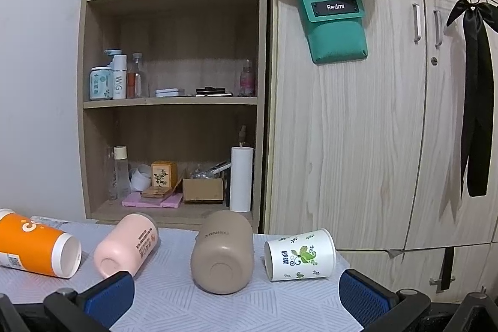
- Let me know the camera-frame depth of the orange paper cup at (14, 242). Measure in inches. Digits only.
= 13.6
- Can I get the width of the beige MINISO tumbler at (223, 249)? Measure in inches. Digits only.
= 2.7
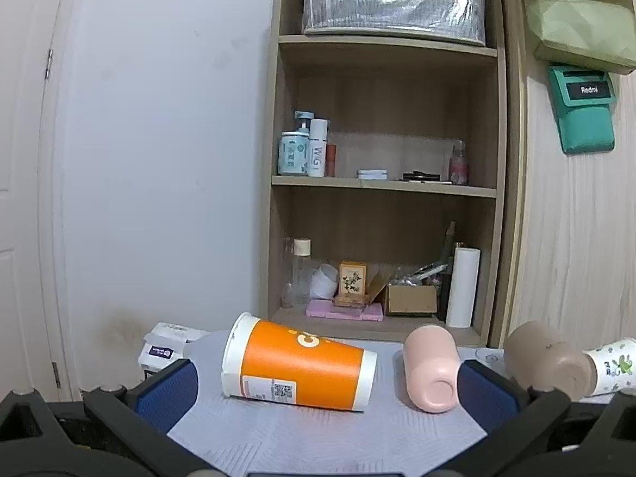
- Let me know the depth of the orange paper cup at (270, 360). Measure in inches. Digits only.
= 14.0
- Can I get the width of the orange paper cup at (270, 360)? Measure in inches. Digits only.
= 2.7
